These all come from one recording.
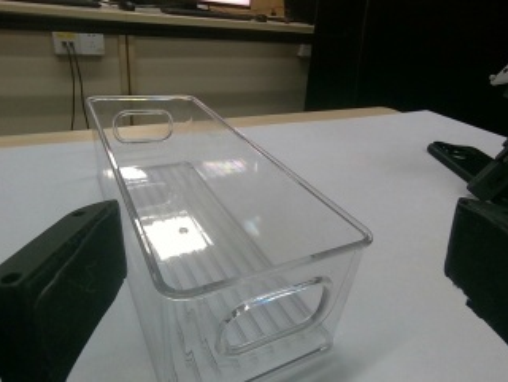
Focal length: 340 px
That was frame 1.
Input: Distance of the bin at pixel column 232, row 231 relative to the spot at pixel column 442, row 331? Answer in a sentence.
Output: As the crow flies, the spot at pixel column 442, row 331 to the bin at pixel column 232, row 231 is 15.6cm.
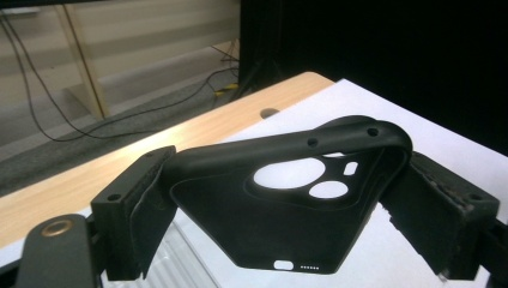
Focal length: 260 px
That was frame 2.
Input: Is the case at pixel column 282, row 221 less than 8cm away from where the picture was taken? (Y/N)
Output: N
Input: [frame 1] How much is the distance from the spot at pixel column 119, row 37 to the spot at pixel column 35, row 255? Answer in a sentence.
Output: Between the spot at pixel column 119, row 37 and the spot at pixel column 35, row 255, the distance is 153.7cm.
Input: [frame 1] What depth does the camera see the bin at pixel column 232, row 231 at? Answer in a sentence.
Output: The depth of the bin at pixel column 232, row 231 is 27.5cm.
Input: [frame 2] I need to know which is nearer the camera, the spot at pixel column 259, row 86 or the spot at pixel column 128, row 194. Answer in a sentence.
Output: In the comparison between the spot at pixel column 259, row 86 and the spot at pixel column 128, row 194, the closer to the camera is the spot at pixel column 128, row 194.
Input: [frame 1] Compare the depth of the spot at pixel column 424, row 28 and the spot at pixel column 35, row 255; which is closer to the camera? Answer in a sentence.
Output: For the spot at pixel column 424, row 28 versus the spot at pixel column 35, row 255, closer to the camera is the spot at pixel column 35, row 255.
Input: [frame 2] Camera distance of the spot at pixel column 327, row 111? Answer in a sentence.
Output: The range from the camera to the spot at pixel column 327, row 111 is 55.0cm.
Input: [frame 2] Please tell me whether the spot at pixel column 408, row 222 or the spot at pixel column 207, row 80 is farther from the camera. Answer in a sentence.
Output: Between the spot at pixel column 408, row 222 and the spot at pixel column 207, row 80, the greater distance from the camera belongs to the spot at pixel column 207, row 80.
